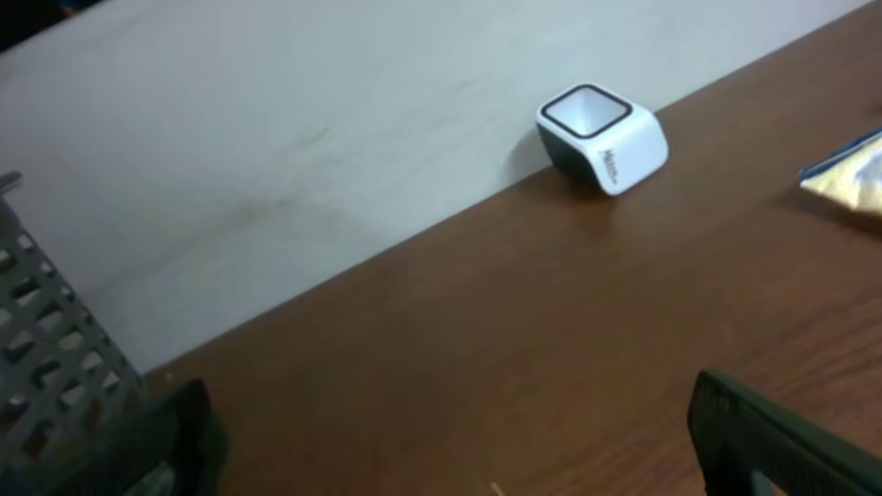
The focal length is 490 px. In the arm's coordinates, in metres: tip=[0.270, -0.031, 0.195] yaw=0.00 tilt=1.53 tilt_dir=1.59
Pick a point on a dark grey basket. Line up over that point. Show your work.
Dark grey basket: at (60, 383)
Going straight down, the gripper lands: below the picture
Offset right in the picture ≈ -0.317 m
Offset up in the picture ≈ 0.169 m
Picture right, in the arm's axes = (cos(yaw), sin(yaw)) = (cos(0.00), sin(0.00)) = (1.000, 0.000)
Picture up, in the arm's axes = (-sin(yaw), cos(yaw)) = (0.000, 1.000)
Move = offset right × picture right + offset up × picture up = -0.317 × (1.000, 0.000) + 0.169 × (0.000, 1.000) = (-0.317, 0.169) m
Goal = tip + move = (0.270, -0.031) + (-0.317, 0.169) = (-0.047, 0.138) m
Length of the move = √((-0.317)² + 0.169²) = 0.359 m
Lined up before moving (within 0.02 m)? 0.359 ≥ 0.02, so no
